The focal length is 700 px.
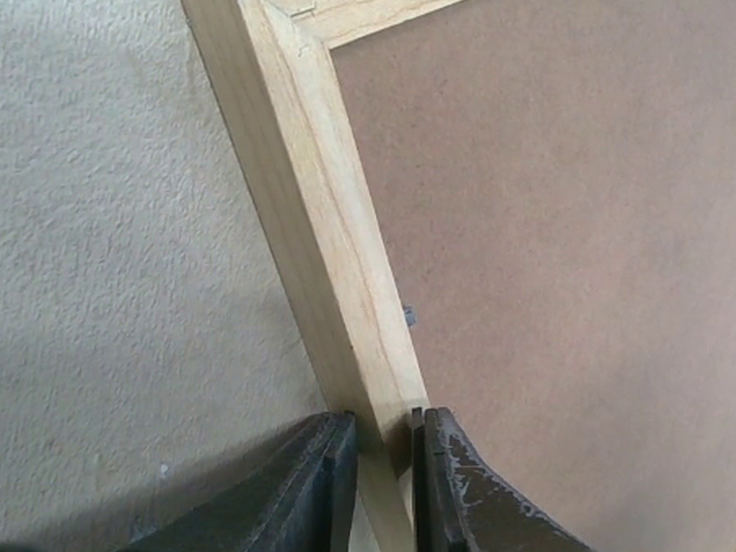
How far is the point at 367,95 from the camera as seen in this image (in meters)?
0.141

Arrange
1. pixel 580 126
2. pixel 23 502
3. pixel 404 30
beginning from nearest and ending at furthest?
pixel 23 502
pixel 404 30
pixel 580 126

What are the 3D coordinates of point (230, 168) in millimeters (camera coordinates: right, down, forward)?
(-24, -19, 125)

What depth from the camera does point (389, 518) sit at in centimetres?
15.4

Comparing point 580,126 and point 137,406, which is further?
point 580,126

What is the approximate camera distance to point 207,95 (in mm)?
121

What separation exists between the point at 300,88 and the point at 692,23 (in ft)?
0.628

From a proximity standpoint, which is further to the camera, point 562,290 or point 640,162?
point 640,162

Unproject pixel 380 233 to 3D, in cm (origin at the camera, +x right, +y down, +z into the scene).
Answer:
(0.3, -0.8, 13.6)

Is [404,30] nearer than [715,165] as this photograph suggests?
Yes

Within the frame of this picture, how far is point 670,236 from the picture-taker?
25.3 centimetres

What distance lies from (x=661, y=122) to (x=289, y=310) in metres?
0.166

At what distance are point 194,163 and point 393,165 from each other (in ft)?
0.146

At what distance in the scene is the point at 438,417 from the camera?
0.134m

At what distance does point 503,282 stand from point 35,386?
0.115 metres

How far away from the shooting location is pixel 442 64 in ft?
0.513

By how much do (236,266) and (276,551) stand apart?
0.060 metres

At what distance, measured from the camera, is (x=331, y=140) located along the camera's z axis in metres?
0.126

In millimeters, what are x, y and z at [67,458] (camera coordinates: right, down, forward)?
(-46, 28, 110)

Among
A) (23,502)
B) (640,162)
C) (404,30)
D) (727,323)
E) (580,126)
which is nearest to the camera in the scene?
(23,502)

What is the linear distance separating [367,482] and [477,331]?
1.92 inches

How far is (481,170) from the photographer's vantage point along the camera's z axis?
0.171 m

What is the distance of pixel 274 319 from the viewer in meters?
0.135
